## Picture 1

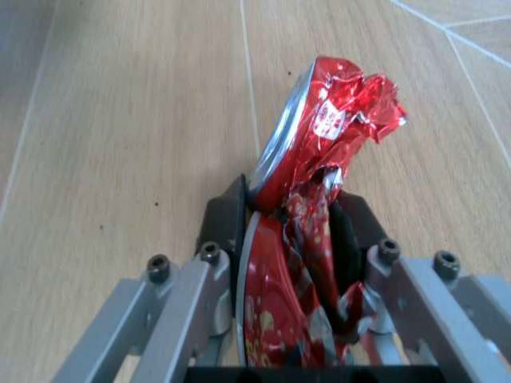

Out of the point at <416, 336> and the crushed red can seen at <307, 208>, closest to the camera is the point at <416, 336>.
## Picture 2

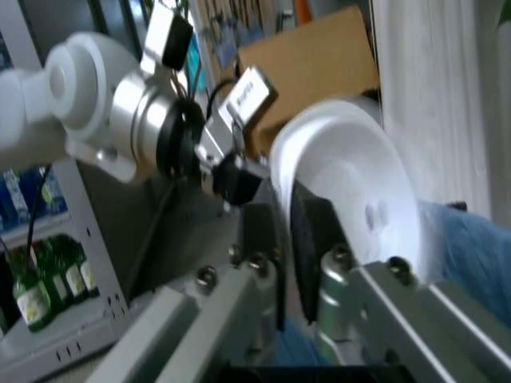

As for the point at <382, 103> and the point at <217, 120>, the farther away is the point at <382, 103>.
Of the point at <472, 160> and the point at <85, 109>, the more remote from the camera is the point at <472, 160>.
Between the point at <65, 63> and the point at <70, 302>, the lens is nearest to the point at <65, 63>.
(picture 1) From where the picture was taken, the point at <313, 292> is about 0.095 m away.
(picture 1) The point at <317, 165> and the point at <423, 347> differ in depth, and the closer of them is the point at <423, 347>.
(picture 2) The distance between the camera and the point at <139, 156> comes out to 0.263 m.
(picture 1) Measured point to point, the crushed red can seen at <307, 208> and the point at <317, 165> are 0.014 m apart.
